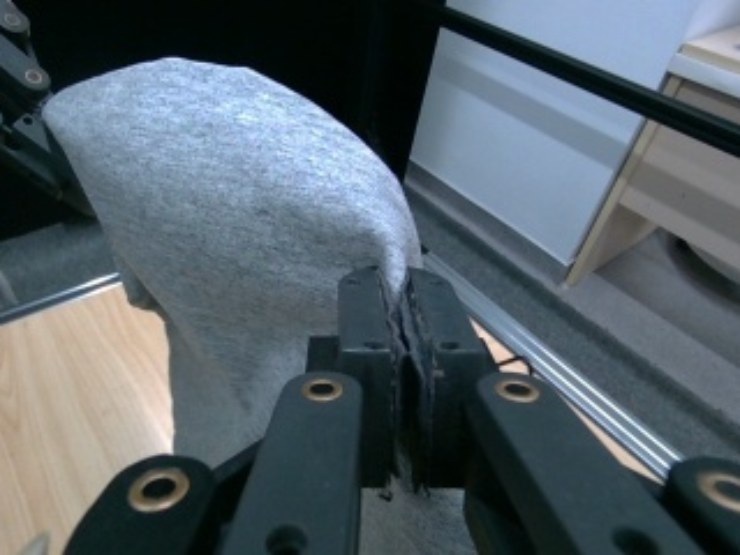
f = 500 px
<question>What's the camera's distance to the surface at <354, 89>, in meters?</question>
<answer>approx. 1.515 m</answer>
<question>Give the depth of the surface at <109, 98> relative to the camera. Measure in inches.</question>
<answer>approx. 4.7 in</answer>
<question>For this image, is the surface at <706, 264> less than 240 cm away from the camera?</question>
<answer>yes</answer>
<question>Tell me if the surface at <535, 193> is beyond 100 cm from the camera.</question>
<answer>yes</answer>
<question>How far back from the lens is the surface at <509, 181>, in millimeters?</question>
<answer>approx. 1613 mm</answer>
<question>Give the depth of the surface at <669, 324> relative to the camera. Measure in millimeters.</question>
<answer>approx. 1521 mm</answer>
